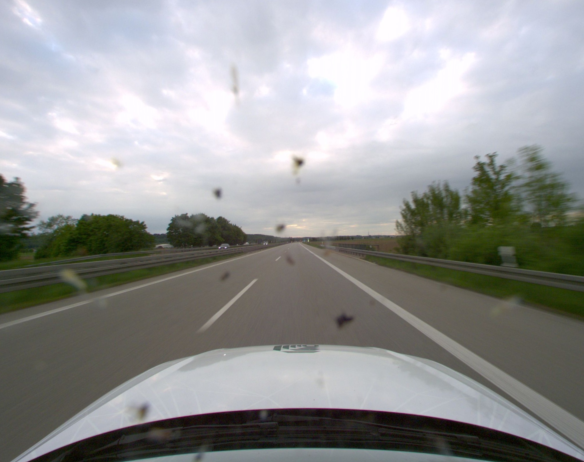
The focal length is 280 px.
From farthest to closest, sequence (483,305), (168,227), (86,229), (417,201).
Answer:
(168,227), (86,229), (417,201), (483,305)

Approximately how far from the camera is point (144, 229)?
5343 cm

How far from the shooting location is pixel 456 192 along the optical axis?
2532cm

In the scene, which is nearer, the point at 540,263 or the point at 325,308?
the point at 325,308

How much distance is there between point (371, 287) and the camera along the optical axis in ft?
29.8

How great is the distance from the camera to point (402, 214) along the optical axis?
27.1 meters

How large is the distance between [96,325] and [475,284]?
9876 millimetres

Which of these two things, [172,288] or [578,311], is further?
[172,288]

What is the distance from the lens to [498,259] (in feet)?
42.6

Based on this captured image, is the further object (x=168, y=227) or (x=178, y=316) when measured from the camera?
(x=168, y=227)

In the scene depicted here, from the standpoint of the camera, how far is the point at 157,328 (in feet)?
16.5

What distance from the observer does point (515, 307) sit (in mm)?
6172

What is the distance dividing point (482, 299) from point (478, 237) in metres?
8.91

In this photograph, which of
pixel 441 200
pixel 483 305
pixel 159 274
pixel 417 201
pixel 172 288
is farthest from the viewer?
pixel 417 201

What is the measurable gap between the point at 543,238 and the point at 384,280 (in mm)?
6483

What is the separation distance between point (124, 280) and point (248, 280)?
15.9ft

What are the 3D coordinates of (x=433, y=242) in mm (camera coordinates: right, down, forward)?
(8554, 689, 16887)

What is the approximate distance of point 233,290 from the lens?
8.89 metres

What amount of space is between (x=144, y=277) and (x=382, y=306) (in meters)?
10.4

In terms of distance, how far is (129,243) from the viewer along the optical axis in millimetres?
52009

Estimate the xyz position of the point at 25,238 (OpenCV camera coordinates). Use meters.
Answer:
(-28.25, 0.87, 29.56)

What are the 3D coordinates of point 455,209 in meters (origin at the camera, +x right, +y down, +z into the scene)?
(13.59, -1.74, 23.17)

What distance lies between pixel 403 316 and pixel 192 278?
9328 millimetres
